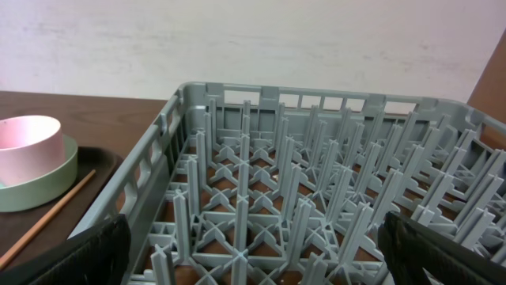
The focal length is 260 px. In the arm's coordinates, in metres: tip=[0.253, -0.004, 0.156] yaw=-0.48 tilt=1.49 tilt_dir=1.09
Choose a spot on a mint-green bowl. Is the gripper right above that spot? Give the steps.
Mint-green bowl: pixel (24, 196)
Spot straight below the gripper: below the image
Offset right in the image ~ -0.244 m
Offset up in the image ~ 0.144 m
Image right, in the arm's axes = (cos(yaw), sin(yaw)) = (cos(-0.48), sin(-0.48)) = (0.887, -0.462)
Image up, in the arm's axes = (-sin(yaw), cos(yaw)) = (0.462, 0.887)
Move = offset right * image right + offset up * image up = -0.244 * (0.887, -0.462) + 0.144 * (0.462, 0.887) = (-0.150, 0.240) m
Target = tip + move = (0.253, -0.004) + (-0.150, 0.240) = (0.103, 0.236) m
Distance to move = sqrt((-0.150)**2 + 0.240**2) = 0.283 m
Lined up (within 0.02 m)? 0.283 >= 0.02, so no
